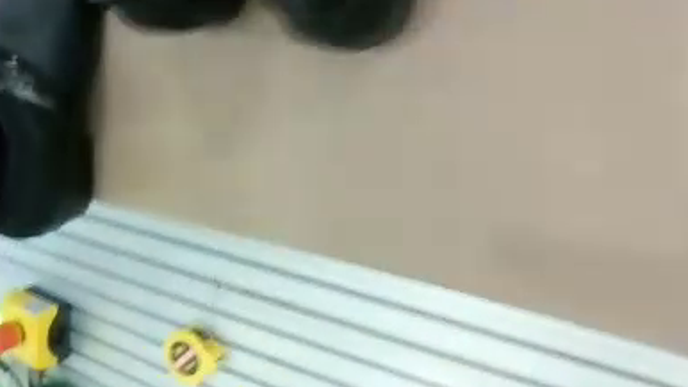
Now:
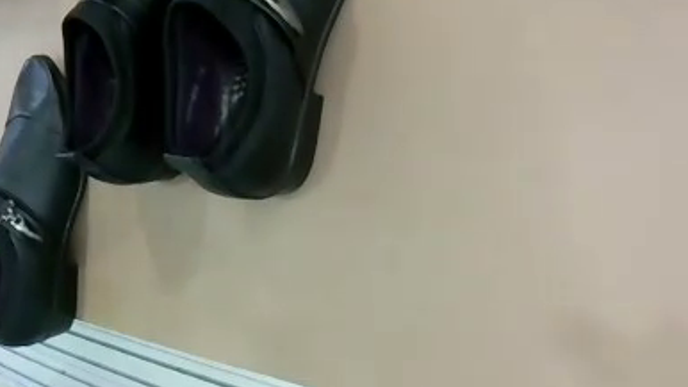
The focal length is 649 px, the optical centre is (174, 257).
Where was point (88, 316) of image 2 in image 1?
[106, 196]
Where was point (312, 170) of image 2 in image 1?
[415, 15]
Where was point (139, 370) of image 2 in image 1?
[153, 248]
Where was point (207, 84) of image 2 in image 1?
out of view
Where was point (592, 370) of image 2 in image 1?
out of view
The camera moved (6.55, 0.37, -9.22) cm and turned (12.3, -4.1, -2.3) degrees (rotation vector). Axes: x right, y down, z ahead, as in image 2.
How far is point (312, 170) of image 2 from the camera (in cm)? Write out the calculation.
Match in image 1: (415, 15)
Lens distortion: too large to triangulate
Estimated depth ~ 43.4 cm
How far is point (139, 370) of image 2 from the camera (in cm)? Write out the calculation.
Match in image 1: (153, 248)
Lens distortion: small
Corrected for the turn = (153, 248) rotated by (-12.3, 4.1, 2.3) degrees = (197, 389)
Shift in x = 197 - 139 = 58 px
Pixels from centre = 197 - 174 = 23 px
Depth = (focal length * move right - pixels from centre * move ahead) / shift = (649 * 6.55 - 23 * (-9.22)) / 58 = (4250.95 - (-212.06)) / 58 = 4463.01 / 58 = 76.9 cm
